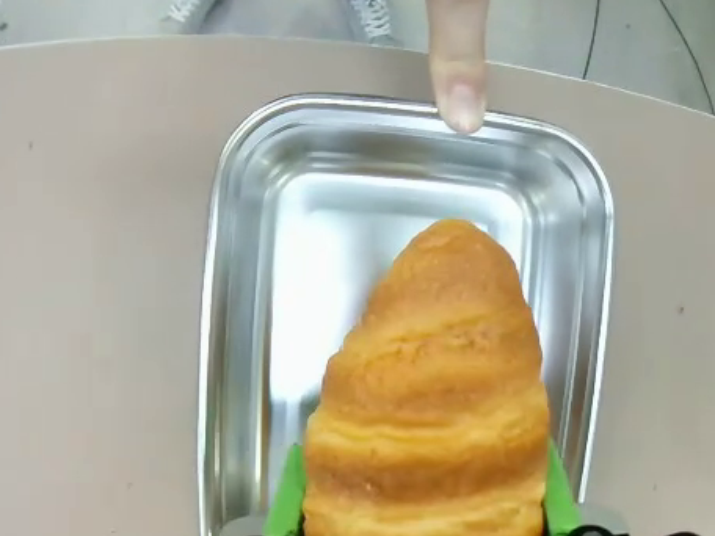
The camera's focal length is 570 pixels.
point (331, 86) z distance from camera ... 21.9 centimeters
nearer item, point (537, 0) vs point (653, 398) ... point (653, 398)
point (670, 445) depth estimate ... 23.0 centimeters
